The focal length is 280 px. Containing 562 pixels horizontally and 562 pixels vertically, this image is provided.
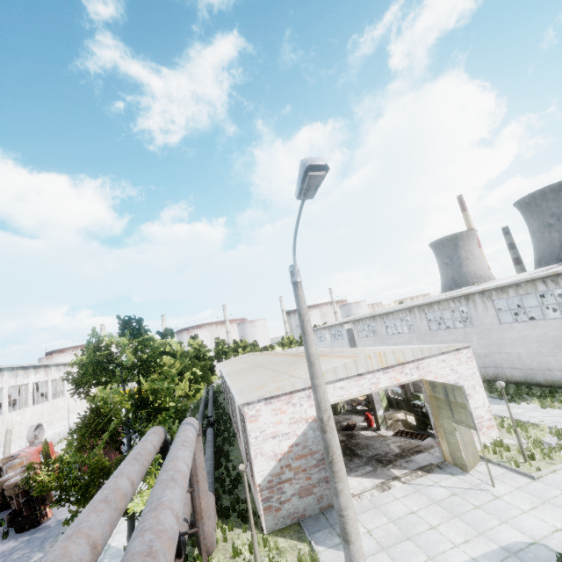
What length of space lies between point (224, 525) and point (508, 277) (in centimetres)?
3094

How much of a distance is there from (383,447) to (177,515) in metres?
15.7

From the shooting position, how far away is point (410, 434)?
1712 cm

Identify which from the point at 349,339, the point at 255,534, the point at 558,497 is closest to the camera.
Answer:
the point at 255,534

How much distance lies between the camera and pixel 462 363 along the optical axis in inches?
594

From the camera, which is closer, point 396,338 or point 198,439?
point 198,439

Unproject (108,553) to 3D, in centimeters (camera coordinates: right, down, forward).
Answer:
(-730, 1154, 1189)

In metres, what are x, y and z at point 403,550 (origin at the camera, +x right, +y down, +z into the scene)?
(3.95, 8.69, 9.07)

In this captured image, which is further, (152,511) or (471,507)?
(471,507)

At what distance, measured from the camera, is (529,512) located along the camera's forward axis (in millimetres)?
9578

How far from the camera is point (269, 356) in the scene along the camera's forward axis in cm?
3222

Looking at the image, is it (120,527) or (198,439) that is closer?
(198,439)

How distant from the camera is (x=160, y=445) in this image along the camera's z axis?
8180mm

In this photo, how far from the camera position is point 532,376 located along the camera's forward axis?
71.1 feet

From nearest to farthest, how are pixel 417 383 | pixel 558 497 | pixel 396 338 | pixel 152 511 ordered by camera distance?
pixel 152 511, pixel 558 497, pixel 417 383, pixel 396 338

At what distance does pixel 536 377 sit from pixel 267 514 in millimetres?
22521

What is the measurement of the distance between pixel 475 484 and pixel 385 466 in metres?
3.88

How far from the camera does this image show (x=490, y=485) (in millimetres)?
11125

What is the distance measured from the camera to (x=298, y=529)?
1100 cm

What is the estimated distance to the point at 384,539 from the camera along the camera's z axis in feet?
31.7

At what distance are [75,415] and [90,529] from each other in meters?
48.8

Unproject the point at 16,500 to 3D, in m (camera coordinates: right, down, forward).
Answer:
(-15.47, 12.80, 16.42)

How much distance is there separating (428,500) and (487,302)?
751 inches
